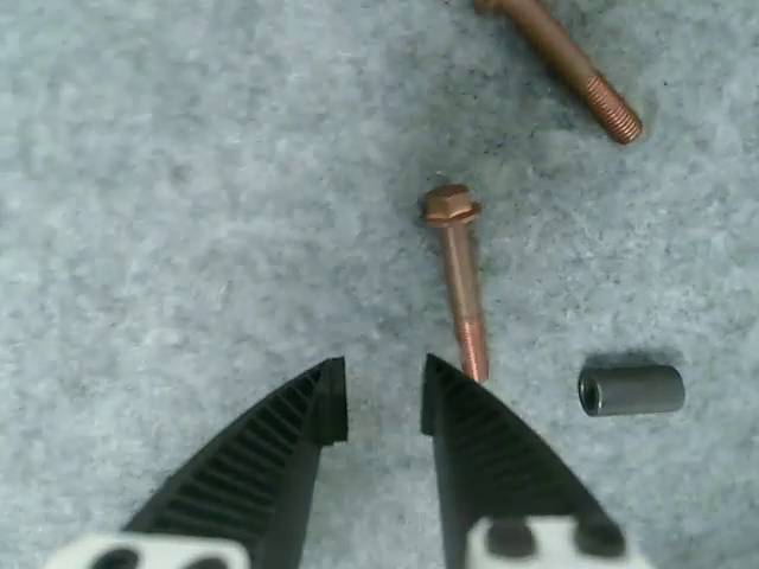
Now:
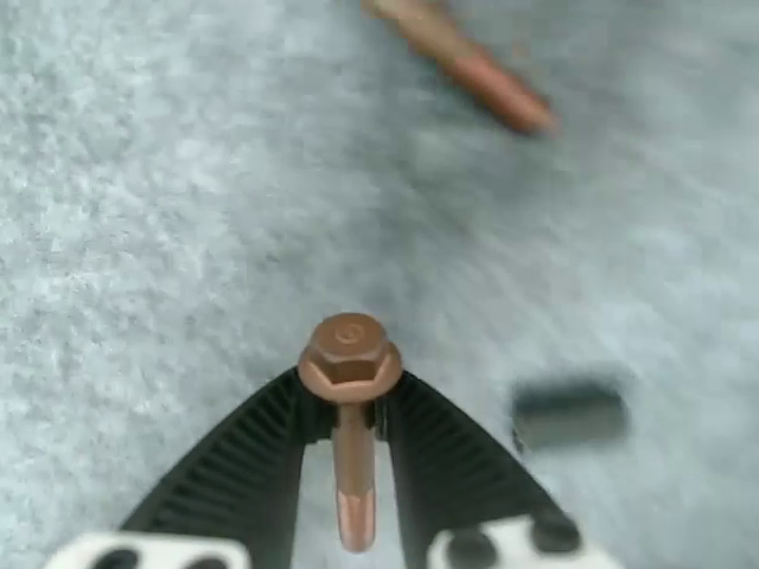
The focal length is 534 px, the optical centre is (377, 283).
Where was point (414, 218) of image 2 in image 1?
[531, 203]
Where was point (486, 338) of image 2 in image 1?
[571, 309]
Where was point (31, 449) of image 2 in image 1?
[173, 376]
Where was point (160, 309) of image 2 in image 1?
[315, 259]
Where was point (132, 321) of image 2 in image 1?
[289, 268]
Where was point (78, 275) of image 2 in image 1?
[256, 223]
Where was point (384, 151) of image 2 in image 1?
[519, 146]
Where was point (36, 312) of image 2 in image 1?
[212, 252]
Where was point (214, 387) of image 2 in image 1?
[343, 331]
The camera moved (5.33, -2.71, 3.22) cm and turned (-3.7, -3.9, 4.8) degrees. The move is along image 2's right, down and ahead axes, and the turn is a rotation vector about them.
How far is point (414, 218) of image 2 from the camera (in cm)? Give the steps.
Match in image 1: (531, 203)
Lens distortion: small
With the camera's turn undone = (531, 203) rotated by (3.7, 3.9, -4.8) degrees = (564, 151)
Disparity in x = 564 - 414 = 150 px
Pixels from centre = 564 - 377 = 187 px
Depth = (focal length * move right - pixels from centre * move ahead) / disparity = (534 * 5.33 - 187 * 3.22) / 150 = (2846.22 - 602.14) / 150 = 2244.08 / 150 = 15.0 cm
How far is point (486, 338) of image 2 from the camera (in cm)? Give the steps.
Match in image 1: (571, 309)
Lens distortion: small
With the camera's turn undone = (571, 309) rotated by (3.7, 3.9, -4.8) degrees = (613, 256)
Disparity in x = 613 - 486 = 127 px
Pixels from centre = 613 - 377 = 236 px
Depth = (focal length * move right - pixels from centre * move ahead) / disparity = (534 * 5.33 - 236 * 3.22) / 127 = (2846.22 - 759.92) / 127 = 2086.3 / 127 = 16.4 cm
